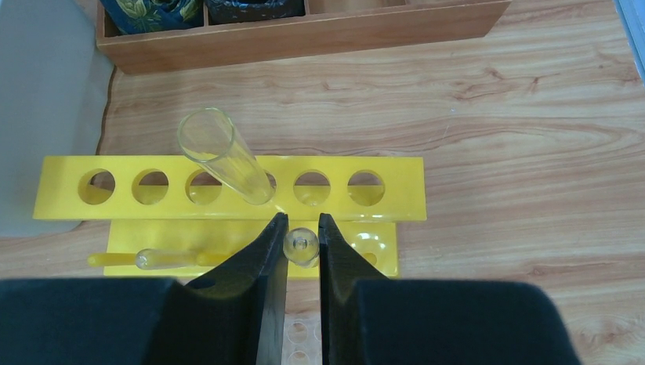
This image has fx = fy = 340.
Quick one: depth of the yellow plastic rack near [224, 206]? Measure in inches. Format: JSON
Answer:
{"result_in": 7.6}
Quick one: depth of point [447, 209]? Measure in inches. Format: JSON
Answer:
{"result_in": 11.4}
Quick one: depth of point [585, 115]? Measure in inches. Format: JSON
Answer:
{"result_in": 12.2}
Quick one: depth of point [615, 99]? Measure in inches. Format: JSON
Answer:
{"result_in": 12.4}
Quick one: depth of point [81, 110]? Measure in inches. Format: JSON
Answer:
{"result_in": 10.1}
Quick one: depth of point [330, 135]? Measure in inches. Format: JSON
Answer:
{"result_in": 11.9}
